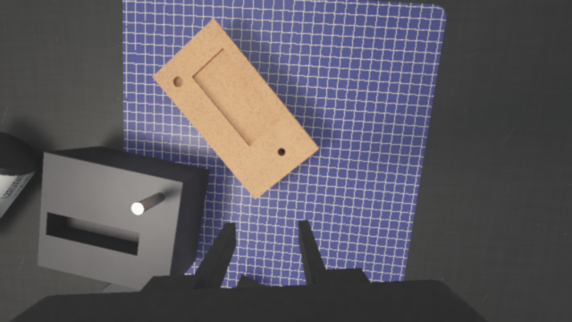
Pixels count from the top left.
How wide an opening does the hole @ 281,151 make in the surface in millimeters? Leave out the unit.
7

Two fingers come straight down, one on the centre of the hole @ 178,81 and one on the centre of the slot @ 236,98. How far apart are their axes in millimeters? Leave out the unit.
55

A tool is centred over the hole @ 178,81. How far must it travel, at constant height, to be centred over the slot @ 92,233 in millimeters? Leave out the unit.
152

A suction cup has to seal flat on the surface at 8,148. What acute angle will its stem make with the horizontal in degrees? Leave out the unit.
0

